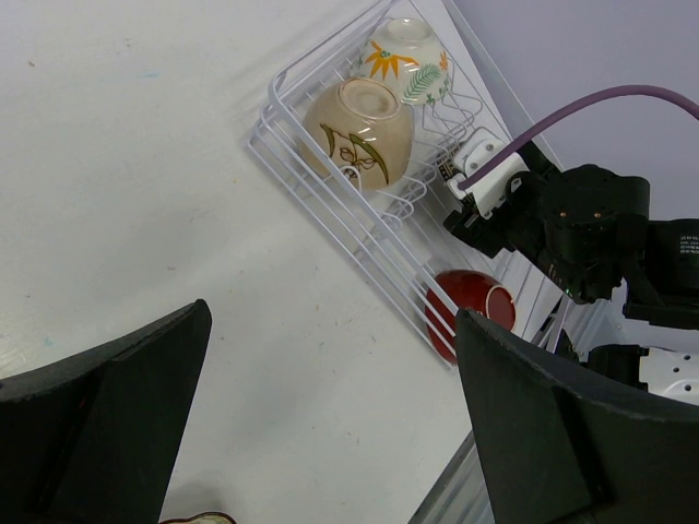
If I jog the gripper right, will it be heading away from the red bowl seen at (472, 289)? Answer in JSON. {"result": false}
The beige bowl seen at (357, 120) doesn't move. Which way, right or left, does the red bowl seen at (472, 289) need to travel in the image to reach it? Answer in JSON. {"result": "left"}
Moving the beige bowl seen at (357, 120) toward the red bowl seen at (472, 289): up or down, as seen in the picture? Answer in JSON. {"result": "down"}
